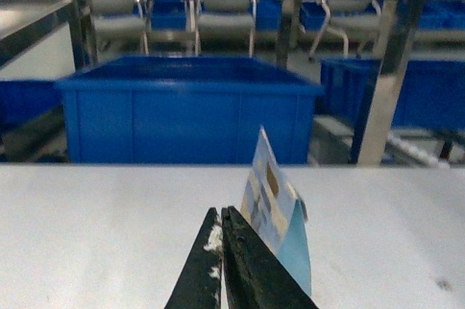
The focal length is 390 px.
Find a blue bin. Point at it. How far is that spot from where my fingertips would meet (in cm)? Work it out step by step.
Where the fingertips would meet: at (219, 222), depth ≈ 10.0 cm
Blue bin: at (141, 110), depth ≈ 68.7 cm
Forward = object depth − fingertip depth = 68.7 − 10.0 = 58.7 cm
Right of the fingertips ≈ -8.7 cm
Down from the fingertips ≈ -6.5 cm
Total distance = √(forward² + right² + down²) = √(58.7² + (-8.7)² + (-6.5)²) = 59.7 cm
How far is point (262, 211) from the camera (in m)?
0.39
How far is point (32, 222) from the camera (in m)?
0.52
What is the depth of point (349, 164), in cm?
66.5
